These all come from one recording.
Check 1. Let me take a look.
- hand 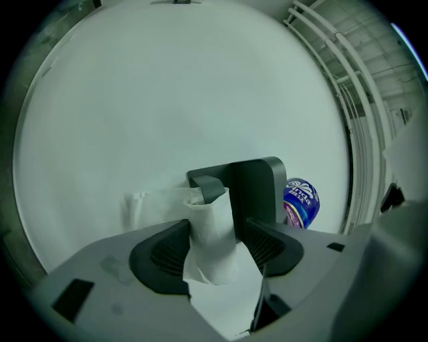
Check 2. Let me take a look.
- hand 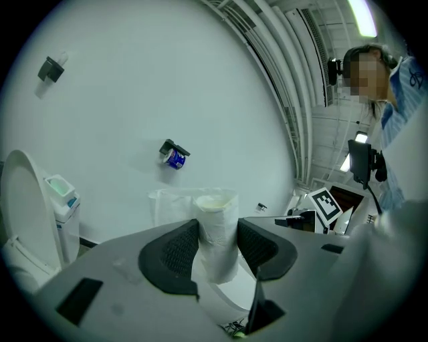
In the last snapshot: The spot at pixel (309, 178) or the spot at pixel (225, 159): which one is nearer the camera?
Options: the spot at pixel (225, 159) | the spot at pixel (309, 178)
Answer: the spot at pixel (225, 159)
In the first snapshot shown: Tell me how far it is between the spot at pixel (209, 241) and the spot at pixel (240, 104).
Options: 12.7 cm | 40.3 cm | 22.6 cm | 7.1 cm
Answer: 22.6 cm
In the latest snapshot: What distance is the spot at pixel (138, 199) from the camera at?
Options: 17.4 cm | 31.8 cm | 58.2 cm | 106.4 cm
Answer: 58.2 cm
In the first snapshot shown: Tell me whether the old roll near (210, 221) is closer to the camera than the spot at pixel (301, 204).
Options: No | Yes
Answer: Yes
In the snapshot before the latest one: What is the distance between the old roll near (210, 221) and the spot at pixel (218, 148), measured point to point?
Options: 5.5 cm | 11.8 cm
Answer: 11.8 cm
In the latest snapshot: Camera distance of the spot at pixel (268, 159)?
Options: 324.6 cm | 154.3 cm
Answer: 154.3 cm
